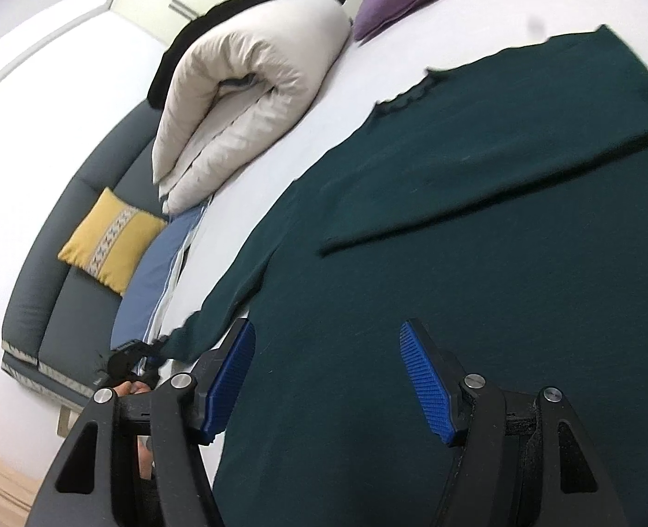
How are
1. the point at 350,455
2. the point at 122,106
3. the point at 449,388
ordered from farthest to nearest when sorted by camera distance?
the point at 122,106
the point at 350,455
the point at 449,388

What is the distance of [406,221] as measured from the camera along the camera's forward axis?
0.705 feet

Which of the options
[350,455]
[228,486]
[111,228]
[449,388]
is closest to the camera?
[449,388]

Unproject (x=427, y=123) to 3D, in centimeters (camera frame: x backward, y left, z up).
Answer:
(-25.8, -10.5, 14.2)

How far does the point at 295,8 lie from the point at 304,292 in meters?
0.86

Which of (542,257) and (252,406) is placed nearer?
(542,257)

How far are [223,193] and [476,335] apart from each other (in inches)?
35.56

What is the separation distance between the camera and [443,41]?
347 mm

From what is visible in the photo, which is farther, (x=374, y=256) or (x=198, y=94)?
(x=198, y=94)

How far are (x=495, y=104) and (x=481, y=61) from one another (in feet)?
0.34

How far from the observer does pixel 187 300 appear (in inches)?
25.78

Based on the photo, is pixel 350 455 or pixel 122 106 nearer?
pixel 350 455

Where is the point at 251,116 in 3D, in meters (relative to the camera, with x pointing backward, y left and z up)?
(-0.670, 0.190, 0.381)

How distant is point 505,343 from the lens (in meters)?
0.12

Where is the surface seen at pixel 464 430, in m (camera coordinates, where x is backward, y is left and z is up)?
(-0.060, -0.036, -0.044)

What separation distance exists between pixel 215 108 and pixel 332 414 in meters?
0.89

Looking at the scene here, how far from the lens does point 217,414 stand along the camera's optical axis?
7.0cm

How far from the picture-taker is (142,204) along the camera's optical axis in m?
1.26

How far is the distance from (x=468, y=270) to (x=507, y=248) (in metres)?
0.03

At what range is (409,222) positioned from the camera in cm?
21.2

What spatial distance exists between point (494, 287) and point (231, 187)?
0.83 metres

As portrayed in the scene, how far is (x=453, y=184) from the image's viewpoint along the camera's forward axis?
196 mm

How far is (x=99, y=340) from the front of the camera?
935 millimetres
